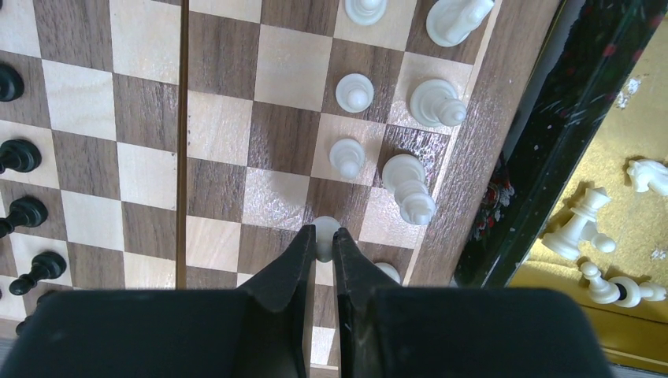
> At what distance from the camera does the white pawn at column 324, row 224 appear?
Depth: 15.0 cm.
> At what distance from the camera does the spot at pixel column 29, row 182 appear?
Depth: 16.5 cm.
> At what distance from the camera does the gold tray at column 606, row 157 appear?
Depth: 17.8 cm.
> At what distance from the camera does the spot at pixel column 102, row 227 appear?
Depth: 17.4 cm.
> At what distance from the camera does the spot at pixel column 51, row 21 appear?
Depth: 13.6 cm.
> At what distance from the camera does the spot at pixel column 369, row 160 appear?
Depth: 15.9 cm.
